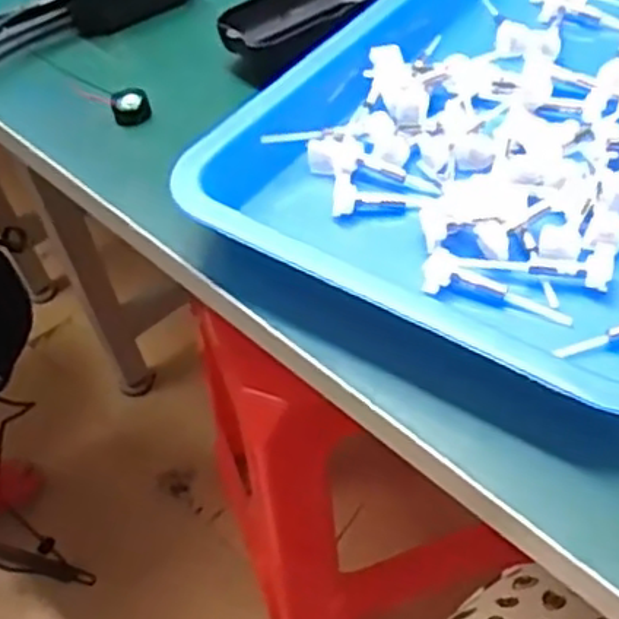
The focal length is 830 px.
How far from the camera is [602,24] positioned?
0.503 m

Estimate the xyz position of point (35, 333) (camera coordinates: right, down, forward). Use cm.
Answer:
(-48.5, 5.0, 151.5)

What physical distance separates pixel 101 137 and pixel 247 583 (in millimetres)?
767

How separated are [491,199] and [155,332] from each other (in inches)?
38.50

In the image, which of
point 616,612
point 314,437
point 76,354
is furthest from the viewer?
point 76,354

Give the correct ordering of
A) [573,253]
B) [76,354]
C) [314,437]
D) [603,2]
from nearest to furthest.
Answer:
1. [573,253]
2. [603,2]
3. [314,437]
4. [76,354]

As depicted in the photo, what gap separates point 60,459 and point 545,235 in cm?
107.5

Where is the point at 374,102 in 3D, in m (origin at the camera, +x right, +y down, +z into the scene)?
(0.036, -0.108, 0.461)

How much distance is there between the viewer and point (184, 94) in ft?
1.690

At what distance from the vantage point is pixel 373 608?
928mm

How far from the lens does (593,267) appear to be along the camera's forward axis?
356 millimetres

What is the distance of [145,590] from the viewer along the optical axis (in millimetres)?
1112

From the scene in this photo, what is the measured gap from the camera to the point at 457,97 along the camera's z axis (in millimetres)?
449

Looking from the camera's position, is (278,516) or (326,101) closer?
(326,101)

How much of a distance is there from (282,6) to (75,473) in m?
0.928

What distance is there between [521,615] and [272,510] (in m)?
0.297

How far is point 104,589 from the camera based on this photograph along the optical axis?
1.128m

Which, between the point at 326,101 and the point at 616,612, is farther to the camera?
the point at 326,101

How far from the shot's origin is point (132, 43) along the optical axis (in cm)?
56.2

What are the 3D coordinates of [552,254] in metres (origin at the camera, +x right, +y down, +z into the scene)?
(0.110, -0.023, 0.372)

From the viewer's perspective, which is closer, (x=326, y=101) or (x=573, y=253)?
(x=573, y=253)

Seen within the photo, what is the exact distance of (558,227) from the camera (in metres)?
0.376

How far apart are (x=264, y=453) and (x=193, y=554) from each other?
1.608 feet
